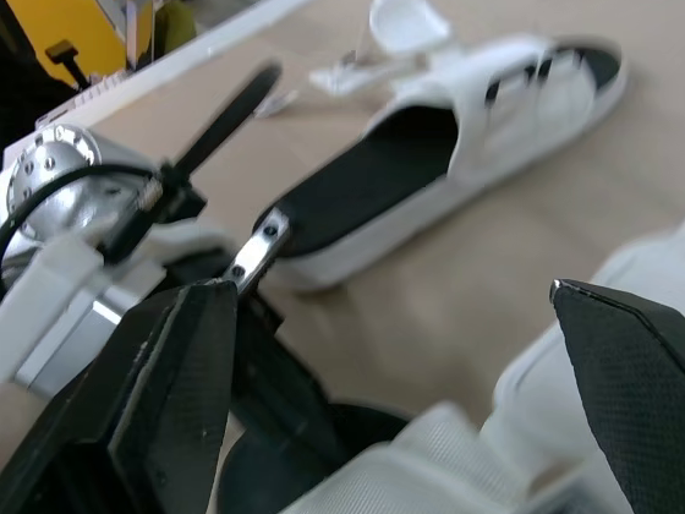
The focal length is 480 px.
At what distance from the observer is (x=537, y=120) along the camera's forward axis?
26.5 centimetres

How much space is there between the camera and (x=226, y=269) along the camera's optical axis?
0.197 meters

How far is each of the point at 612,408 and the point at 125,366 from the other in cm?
7.7

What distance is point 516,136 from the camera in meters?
0.266

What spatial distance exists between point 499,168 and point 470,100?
0.165 feet

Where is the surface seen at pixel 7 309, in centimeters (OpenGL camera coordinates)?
(-9.0, -1.4, -13.0)

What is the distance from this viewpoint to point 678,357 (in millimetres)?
66

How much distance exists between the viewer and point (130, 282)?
0.480 feet

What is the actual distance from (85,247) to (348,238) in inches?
5.67

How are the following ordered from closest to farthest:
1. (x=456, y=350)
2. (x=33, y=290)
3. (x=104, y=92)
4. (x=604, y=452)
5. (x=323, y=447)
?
(x=604, y=452) → (x=33, y=290) → (x=323, y=447) → (x=456, y=350) → (x=104, y=92)

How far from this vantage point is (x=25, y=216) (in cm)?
18.2

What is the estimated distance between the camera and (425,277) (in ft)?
0.830

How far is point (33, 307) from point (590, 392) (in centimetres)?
13.8

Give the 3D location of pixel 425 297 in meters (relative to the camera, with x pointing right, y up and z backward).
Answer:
(0.042, -0.021, -0.243)

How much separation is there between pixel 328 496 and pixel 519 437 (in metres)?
0.062

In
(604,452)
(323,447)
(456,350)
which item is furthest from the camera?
(456,350)

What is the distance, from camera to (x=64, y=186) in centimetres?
19.1

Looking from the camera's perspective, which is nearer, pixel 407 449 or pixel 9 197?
pixel 407 449

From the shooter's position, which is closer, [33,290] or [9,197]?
[33,290]

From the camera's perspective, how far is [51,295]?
13.3 cm

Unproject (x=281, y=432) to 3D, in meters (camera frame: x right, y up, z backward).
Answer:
(-0.021, -0.061, -0.168)

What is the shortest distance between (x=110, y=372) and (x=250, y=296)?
125 millimetres

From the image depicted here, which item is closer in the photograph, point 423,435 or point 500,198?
point 423,435
